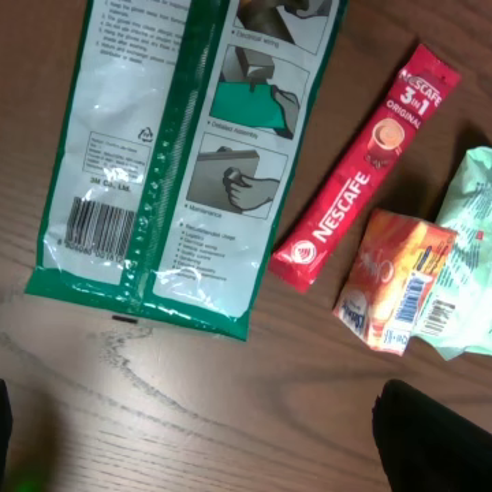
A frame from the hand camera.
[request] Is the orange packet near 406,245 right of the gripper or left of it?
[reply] right
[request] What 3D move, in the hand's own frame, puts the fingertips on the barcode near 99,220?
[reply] left 5.1 cm / down 2.6 cm / forward 16.4 cm
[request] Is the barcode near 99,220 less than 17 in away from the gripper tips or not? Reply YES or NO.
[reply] YES
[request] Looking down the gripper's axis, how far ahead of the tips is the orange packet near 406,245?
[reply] 13.8 cm
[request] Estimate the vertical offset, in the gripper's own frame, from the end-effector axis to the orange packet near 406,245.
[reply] down 2.9 cm
